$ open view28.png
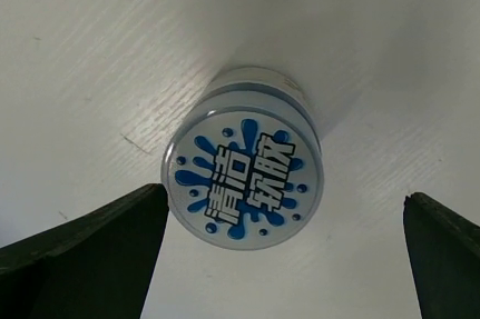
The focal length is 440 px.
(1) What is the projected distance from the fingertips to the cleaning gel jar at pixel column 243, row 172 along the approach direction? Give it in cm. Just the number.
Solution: 1.9
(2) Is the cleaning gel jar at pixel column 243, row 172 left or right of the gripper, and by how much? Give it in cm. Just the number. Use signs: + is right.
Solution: -1.6
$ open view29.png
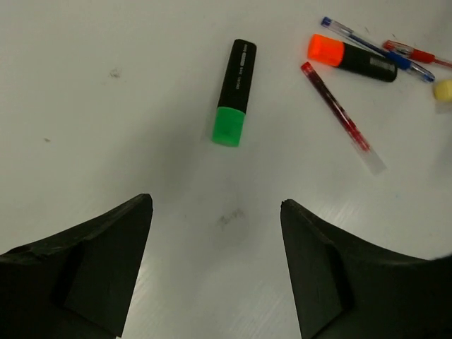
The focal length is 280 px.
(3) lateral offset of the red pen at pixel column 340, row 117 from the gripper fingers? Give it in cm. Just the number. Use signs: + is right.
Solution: 12.6
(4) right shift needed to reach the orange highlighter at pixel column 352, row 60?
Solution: yes
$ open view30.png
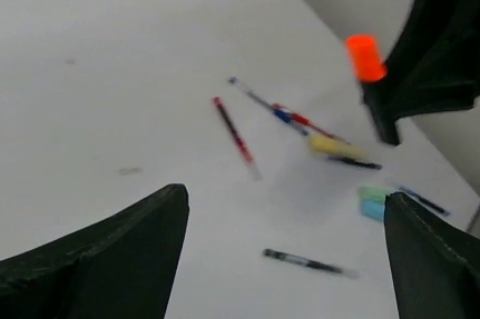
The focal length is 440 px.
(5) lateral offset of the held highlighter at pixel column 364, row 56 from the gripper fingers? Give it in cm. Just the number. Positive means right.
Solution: 5.2
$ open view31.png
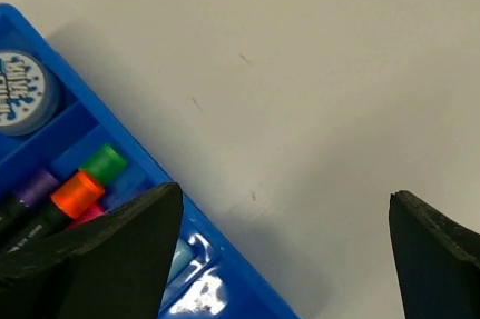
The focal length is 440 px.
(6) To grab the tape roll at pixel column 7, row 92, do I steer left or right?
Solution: left
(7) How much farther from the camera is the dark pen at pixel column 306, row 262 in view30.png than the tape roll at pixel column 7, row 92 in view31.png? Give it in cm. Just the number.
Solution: 23.9
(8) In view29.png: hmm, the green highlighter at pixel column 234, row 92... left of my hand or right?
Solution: right
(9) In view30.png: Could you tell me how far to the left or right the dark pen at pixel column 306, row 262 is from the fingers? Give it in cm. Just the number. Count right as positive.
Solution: 1.3
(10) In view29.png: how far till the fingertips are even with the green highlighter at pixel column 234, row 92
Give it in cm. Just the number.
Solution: 13.8
